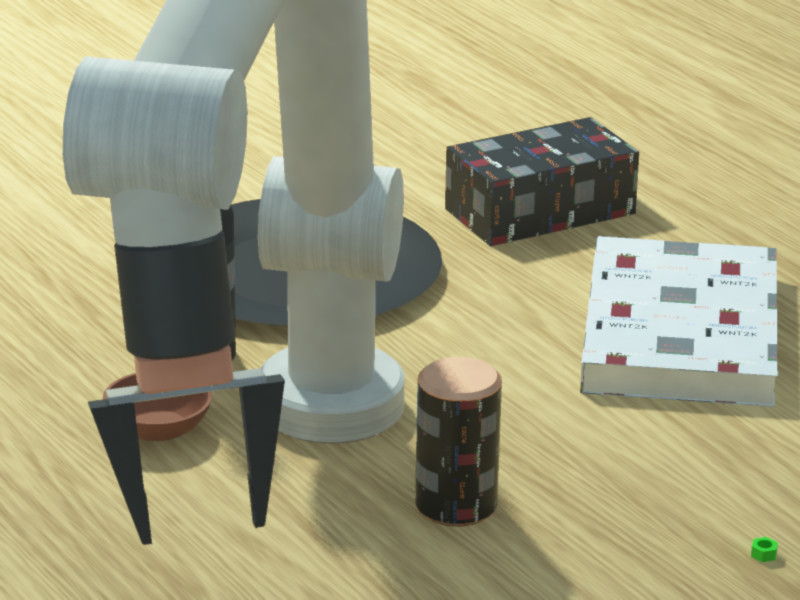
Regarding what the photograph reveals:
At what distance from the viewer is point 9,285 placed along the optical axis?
8.316 ft

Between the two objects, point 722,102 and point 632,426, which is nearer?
point 632,426

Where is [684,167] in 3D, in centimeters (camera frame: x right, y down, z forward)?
(28.8, -13.4, 278.3)

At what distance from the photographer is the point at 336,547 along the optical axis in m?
2.15

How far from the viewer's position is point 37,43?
304.6 centimetres

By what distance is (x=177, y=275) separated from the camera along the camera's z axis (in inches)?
72.00

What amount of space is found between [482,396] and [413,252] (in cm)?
47.1

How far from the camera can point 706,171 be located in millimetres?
2776

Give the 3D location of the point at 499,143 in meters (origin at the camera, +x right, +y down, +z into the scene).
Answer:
(0.096, -0.152, 2.664)

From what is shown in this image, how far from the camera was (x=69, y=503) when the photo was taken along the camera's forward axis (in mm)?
2203

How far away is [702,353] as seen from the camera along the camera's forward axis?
237.5 centimetres

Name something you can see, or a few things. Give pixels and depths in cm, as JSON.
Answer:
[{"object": "book", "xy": [682, 322], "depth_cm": 242.5}, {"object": "box", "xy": [541, 180], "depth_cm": 261.3}]

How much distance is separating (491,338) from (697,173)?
41.5 centimetres

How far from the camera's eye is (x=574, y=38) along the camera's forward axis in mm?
3081

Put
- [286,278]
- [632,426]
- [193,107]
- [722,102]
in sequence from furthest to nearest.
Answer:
[722,102], [286,278], [632,426], [193,107]

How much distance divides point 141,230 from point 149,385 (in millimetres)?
109

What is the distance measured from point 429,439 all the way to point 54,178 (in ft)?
2.40

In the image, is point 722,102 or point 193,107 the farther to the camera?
point 722,102
